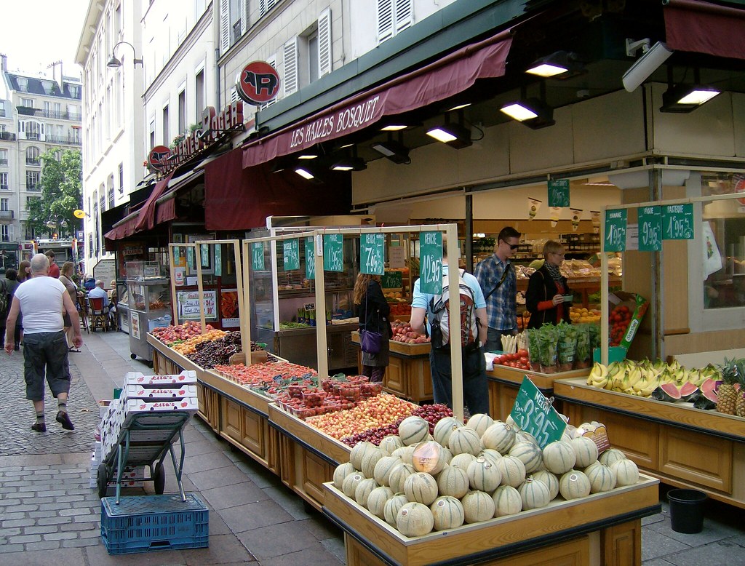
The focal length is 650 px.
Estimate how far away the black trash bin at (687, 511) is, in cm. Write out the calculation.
Edges: (687, 488), (687, 534)
Real span ≈ 33.2 cm
Span in pixels = 534 - 488 = 46 px
Depth = focal length · real span / span in pixels = 650 · 33.2 / 46 = 469.1 cm
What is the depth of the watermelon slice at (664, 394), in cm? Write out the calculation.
Edges: (652, 392), (681, 396)
Real span ≈ 23.8 cm
Span in pixels = √((681 - 652)² + (396 - 392)²) = 29 px
Depth = focal length · real span / span in pixels = 650 · 23.8 / 29 = 533.4 cm
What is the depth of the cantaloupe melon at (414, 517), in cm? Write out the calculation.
Edges: (395, 519), (433, 519)
Real span ≈ 17.7 cm
Span in pixels = 433 - 395 = 38 px
Depth = focal length · real span / span in pixels = 650 · 17.7 / 38 = 302.8 cm
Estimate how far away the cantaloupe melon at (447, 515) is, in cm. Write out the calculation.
Edges: (447, 496), (447, 529)
Real span ≈ 16.3 cm
Span in pixels = 529 - 496 = 33 px
Depth = focal length · real span / span in pixels = 650 · 16.3 / 33 = 321.1 cm
